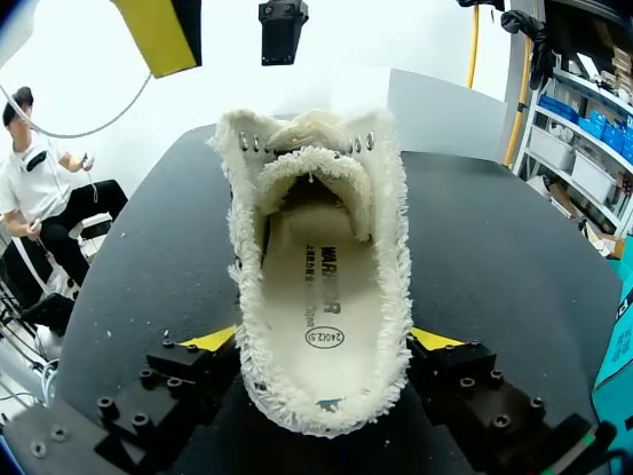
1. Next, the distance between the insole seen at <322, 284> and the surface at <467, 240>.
roughly 6.0 inches
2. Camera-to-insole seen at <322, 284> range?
roughly 4.8 inches
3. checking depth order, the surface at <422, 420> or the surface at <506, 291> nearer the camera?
the surface at <422, 420>
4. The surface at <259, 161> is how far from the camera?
roughly 4.9 inches
